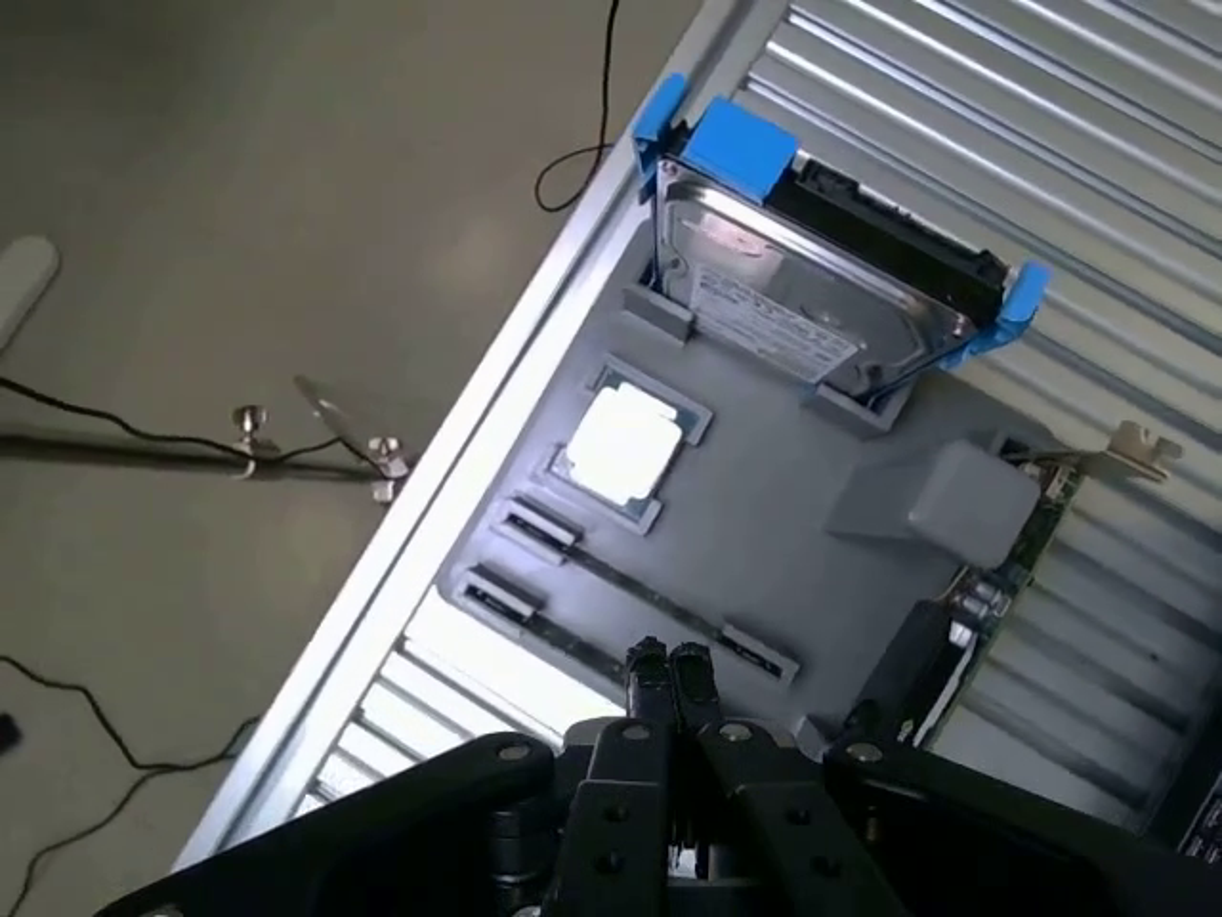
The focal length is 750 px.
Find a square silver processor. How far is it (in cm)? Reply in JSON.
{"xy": [621, 442], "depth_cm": 33.4}
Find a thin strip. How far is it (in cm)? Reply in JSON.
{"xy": [642, 589], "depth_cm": 33.7}
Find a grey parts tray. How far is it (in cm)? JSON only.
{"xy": [802, 497], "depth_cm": 34.0}
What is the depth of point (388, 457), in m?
0.85
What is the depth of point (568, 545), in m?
0.33
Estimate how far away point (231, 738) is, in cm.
123.2
